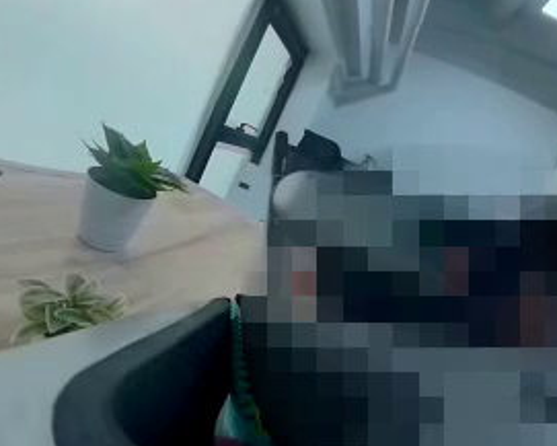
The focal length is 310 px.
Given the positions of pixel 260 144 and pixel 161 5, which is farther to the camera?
pixel 260 144

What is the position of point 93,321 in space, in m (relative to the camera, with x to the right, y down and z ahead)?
(-0.134, 0.080, 0.209)

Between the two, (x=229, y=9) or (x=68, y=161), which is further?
(x=229, y=9)

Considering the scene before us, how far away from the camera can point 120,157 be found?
385mm

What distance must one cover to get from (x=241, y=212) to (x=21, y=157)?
720 mm

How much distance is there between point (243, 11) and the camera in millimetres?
1377

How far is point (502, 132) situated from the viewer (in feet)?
9.301

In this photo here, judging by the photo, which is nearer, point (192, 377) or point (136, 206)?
point (192, 377)

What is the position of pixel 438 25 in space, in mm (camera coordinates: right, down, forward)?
(1814, -2005, 2781)

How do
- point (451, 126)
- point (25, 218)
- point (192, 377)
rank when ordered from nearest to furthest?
point (192, 377)
point (25, 218)
point (451, 126)

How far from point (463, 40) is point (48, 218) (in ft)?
12.561

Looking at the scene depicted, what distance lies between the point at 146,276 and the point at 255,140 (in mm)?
2057

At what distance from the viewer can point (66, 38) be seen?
2.164ft

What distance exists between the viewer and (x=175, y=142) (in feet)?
4.835

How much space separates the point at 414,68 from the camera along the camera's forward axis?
2.930m

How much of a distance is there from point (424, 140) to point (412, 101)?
16.66 inches

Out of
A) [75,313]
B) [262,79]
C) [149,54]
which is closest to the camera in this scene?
[75,313]

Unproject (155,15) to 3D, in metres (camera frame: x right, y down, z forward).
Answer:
(-0.440, -0.753, 0.904)

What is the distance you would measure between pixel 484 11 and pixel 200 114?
332.5 cm

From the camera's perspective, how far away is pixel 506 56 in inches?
105.71

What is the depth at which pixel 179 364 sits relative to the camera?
88 mm

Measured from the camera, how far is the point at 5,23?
47.9cm

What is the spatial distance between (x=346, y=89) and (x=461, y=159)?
139.2cm
